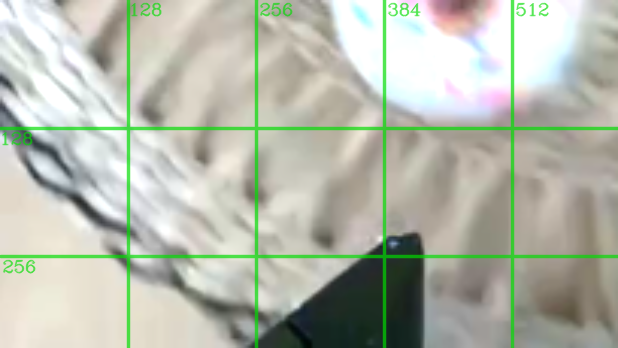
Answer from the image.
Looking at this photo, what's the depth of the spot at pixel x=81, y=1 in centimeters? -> 16.2 cm
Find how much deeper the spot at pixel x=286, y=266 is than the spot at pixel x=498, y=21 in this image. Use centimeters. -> 2.9 cm
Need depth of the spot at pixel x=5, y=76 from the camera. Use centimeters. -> 16.9 cm
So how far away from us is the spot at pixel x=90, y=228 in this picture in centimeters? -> 17.4 cm
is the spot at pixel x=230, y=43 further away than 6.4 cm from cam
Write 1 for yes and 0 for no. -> 1
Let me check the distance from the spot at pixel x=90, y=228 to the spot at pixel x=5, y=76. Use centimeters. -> 3.7 cm
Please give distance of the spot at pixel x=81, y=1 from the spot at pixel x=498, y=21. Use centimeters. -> 8.9 cm
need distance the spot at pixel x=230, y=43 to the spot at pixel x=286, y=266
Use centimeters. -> 4.7 cm
